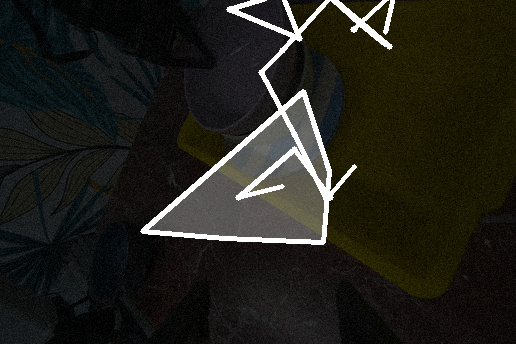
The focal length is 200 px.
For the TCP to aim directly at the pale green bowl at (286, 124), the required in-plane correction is 22mm right and 30mm up.
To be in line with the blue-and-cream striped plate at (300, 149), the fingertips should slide 45mm right.
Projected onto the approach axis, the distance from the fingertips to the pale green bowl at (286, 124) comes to 180mm.
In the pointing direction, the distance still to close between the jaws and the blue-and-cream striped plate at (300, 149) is 206mm.
